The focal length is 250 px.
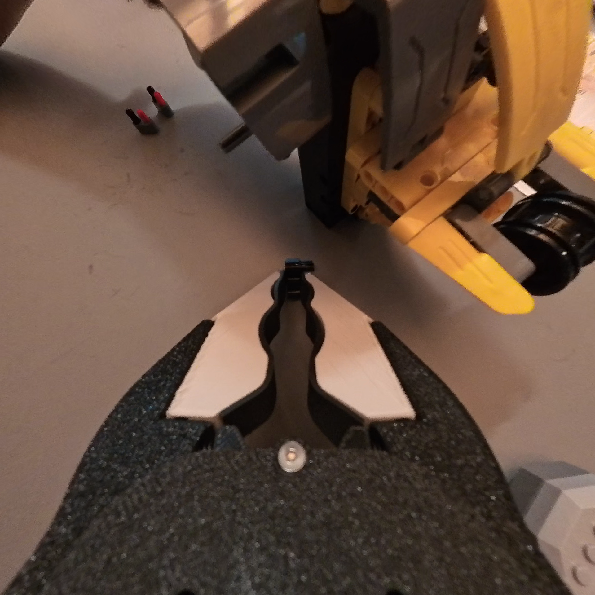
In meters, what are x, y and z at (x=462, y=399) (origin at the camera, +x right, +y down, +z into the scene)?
(0.088, 0.054, 0.133)

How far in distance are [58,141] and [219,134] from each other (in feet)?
0.44

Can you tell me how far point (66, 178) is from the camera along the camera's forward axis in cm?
19.1

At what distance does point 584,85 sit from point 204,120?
0.27 meters

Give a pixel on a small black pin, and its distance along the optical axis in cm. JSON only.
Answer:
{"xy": [298, 265], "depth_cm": 14.4}

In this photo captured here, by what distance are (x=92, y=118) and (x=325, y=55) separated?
0.787ft

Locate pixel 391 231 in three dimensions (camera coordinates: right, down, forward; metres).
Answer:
(0.032, -0.022, 0.084)

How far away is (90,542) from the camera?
41 mm

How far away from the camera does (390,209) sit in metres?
0.10

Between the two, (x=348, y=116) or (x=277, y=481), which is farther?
(x=348, y=116)

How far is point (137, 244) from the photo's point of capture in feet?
0.57

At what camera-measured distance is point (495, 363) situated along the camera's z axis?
13.5 cm

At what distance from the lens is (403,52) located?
0.156ft

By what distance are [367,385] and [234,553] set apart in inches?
1.82

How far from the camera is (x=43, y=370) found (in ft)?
0.52

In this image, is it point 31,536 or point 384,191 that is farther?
point 31,536

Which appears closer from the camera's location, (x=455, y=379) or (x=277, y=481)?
(x=277, y=481)

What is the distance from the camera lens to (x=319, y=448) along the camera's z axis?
13.4 cm
